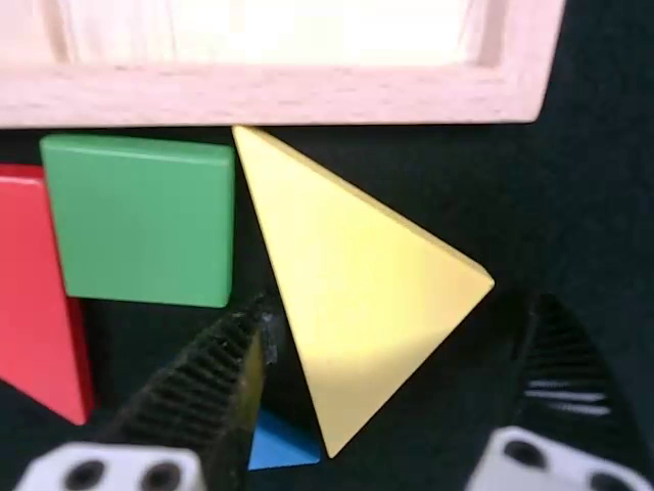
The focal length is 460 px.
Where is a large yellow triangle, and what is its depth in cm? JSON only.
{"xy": [347, 297], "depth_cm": 10.9}
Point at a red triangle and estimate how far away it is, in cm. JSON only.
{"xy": [36, 297], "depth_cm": 10.5}
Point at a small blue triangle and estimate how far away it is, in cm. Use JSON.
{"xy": [281, 444], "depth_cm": 12.7}
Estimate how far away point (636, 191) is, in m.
0.11
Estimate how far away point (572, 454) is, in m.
0.07
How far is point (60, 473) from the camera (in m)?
0.07
